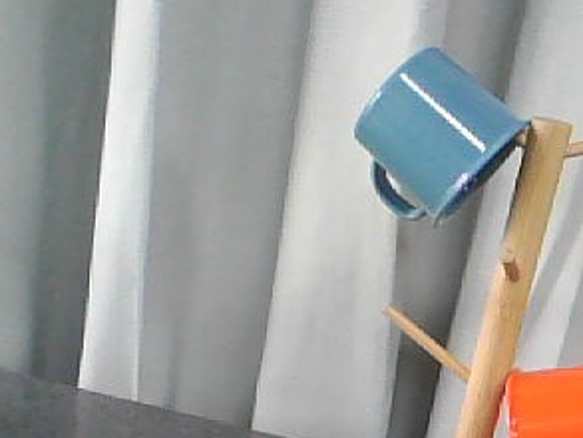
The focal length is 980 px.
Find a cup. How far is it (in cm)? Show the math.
Location: (436, 130)
Endpoints: (376, 95), (480, 184)
Span in pixels = sqrt((480 - 376)^2 + (184 - 95)^2) = 137 px
True span: about 6.9 cm
Depth = focal length * true span / span in pixels = 980 * 6.9 / 137 = 49.4 cm
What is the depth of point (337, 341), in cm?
70.1
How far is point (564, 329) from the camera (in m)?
0.658
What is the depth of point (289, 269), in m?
0.697
